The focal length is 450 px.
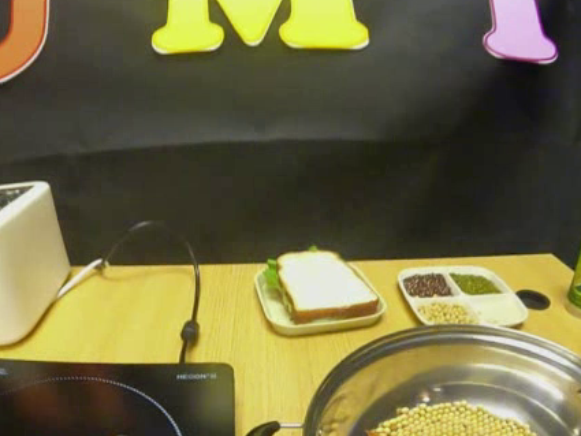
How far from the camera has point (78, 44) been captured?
22.91 inches

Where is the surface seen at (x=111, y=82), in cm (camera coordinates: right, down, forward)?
(-27.1, -24.7, 61.2)

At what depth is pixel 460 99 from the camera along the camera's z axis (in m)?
0.686

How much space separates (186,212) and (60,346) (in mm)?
329

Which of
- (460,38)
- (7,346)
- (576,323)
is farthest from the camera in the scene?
(460,38)

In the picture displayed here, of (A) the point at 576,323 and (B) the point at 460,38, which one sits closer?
(A) the point at 576,323

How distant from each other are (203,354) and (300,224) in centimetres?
34.2

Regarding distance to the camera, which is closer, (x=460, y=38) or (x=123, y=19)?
(x=123, y=19)

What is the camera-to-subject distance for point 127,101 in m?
0.626

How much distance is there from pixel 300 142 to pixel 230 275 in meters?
0.259

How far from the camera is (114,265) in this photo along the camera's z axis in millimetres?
637

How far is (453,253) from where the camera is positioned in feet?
2.554

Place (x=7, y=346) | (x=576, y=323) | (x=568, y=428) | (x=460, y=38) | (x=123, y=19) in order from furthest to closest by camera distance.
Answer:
(x=460, y=38), (x=123, y=19), (x=576, y=323), (x=7, y=346), (x=568, y=428)

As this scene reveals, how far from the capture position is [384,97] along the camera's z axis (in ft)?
2.212

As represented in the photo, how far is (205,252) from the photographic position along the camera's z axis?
28.29 inches

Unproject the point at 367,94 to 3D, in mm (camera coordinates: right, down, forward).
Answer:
(124, -225, 671)

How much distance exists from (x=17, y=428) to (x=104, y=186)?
0.487 meters

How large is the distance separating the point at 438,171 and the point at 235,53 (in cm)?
39.8

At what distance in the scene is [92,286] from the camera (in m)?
0.572

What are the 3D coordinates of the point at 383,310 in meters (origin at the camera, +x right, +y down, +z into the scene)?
(0.112, 0.123, 0.502)

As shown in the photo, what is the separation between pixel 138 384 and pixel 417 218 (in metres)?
0.576

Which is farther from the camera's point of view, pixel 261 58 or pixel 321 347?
pixel 261 58

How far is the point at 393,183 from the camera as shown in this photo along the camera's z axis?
72.2cm
